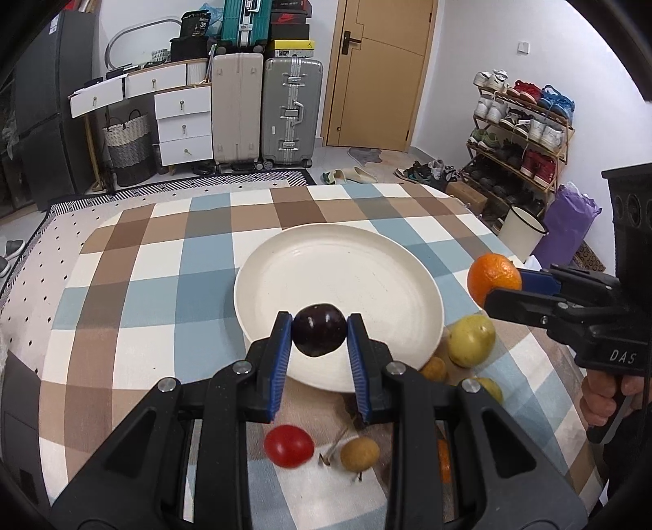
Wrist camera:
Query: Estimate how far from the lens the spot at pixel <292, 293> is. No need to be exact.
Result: approximately 25 centimeters
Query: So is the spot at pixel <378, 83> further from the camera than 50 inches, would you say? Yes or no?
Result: yes
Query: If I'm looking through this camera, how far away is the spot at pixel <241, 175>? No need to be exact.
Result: approximately 156 centimeters
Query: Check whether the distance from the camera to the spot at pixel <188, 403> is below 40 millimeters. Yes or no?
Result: no
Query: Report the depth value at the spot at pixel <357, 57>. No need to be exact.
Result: approximately 185 centimeters
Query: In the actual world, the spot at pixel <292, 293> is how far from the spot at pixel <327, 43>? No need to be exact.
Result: approximately 244 centimeters
